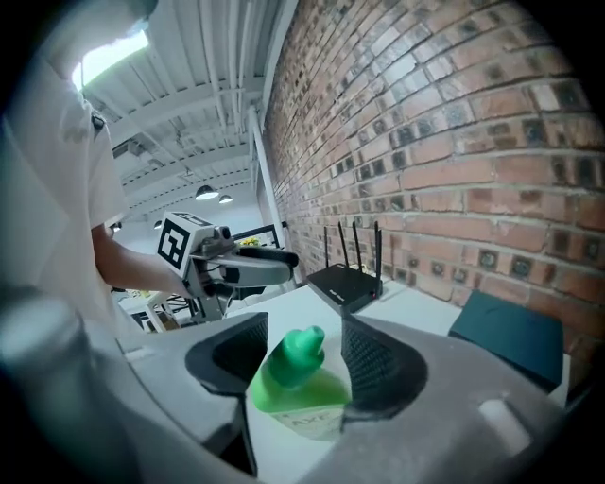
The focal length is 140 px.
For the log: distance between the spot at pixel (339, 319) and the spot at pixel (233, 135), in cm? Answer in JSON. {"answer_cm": 352.8}
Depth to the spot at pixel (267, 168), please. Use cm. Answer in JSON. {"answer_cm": 150.5}
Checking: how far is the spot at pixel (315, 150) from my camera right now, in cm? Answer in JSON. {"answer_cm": 71.4}
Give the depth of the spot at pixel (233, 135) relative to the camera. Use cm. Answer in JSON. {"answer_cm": 238.0}
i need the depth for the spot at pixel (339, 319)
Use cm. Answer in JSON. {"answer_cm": 36.4}
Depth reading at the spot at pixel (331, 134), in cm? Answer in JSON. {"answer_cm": 54.7}
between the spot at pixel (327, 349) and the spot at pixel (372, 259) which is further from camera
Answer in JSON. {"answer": "spot at pixel (372, 259)"}
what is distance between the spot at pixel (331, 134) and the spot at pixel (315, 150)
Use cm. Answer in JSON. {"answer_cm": 17.9}
